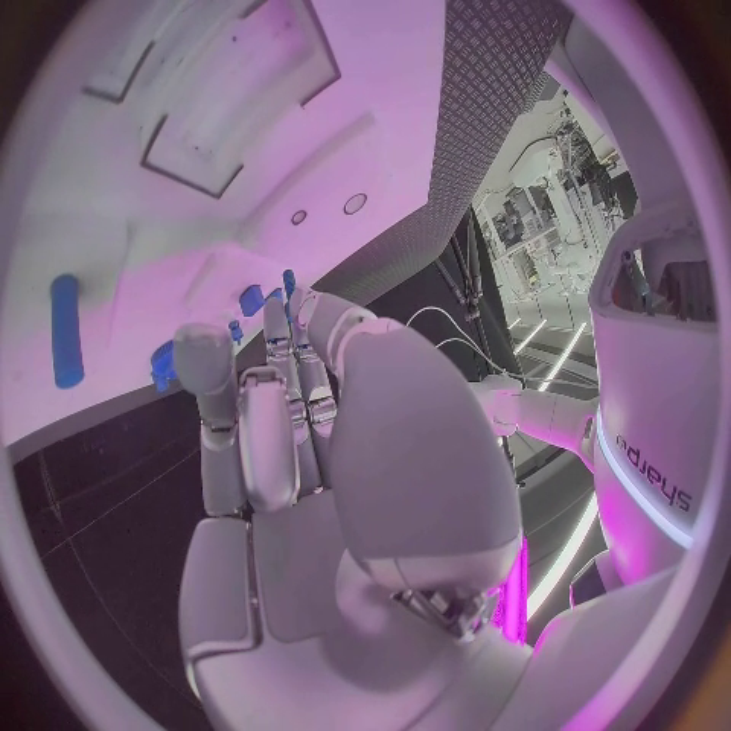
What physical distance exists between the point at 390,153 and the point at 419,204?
120 mm

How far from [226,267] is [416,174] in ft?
0.599

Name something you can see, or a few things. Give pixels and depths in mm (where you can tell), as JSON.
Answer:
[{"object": "board", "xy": [229, 185], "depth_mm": 65}, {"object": "long blue cylinder", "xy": [64, 328]}]

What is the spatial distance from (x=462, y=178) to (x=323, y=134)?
0.666 ft

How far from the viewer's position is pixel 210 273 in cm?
13.0

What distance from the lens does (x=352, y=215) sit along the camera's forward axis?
0.568 feet

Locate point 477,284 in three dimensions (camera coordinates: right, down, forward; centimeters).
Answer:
(39.0, -21.2, 58.8)

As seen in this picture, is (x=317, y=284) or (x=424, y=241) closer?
(x=317, y=284)

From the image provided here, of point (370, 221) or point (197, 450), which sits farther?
point (197, 450)

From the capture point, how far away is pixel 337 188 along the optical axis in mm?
130

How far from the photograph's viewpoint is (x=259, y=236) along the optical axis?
0.131 meters

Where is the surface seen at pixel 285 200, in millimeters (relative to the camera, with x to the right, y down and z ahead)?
(-48, -87, 114)

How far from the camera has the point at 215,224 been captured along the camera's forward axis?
0.318 feet

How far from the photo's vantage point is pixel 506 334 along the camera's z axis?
1.241 metres

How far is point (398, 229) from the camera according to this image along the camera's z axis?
10.48 inches

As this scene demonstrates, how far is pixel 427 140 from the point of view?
12.2cm

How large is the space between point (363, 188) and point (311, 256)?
0.273 feet
